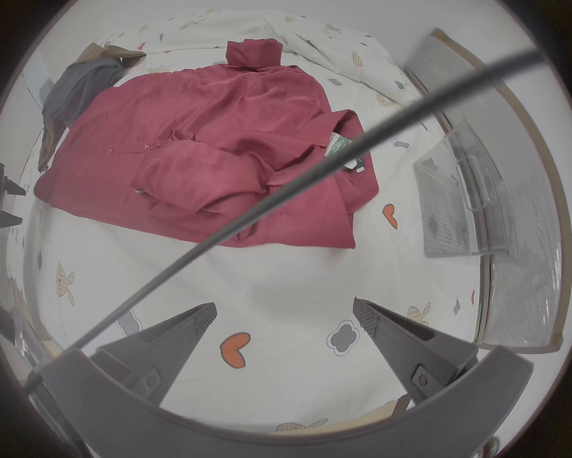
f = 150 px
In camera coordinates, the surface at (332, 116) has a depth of 20 cm.
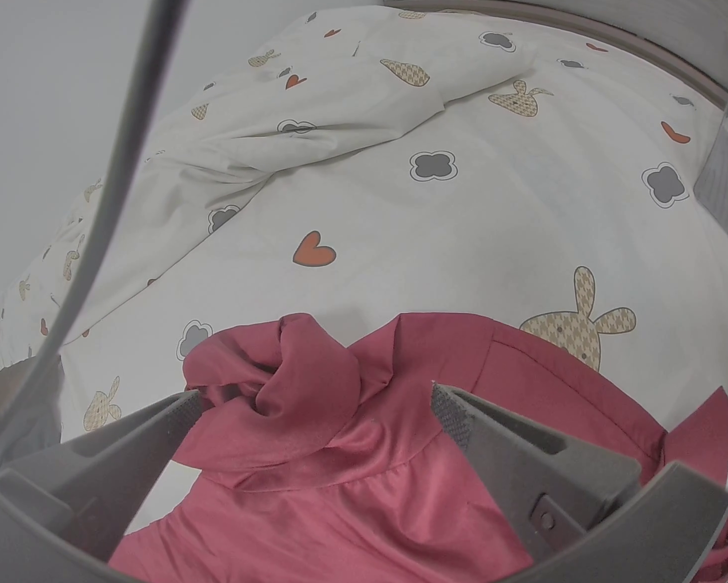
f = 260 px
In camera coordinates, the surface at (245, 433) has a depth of 10 cm.
